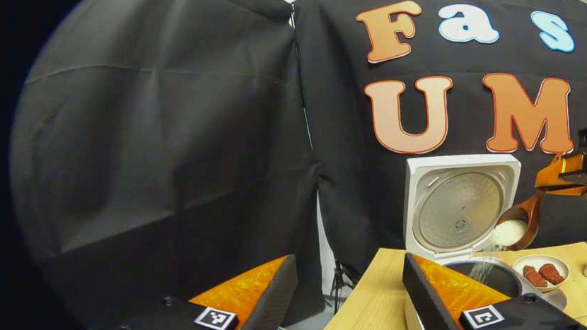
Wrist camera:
Is the camera closer to point (261, 278) than to the rice cooker seen at (460, 220)?
Yes.
So how far away from us is point (407, 35) in this picture? In cm, please. Number only.
67.2
does point (469, 133) sit further than 30 centimeters away from the lens
Yes.
Of point (262, 189) and point (503, 267), which one is farther from the camera?
point (262, 189)
Determine the distance from point (407, 35) to the rice cooker seen at (460, 220). In cm, please. Number only.
79.7
Tell me the distance from the viewpoint to point (446, 245). In cm, please. Number only.
38.9
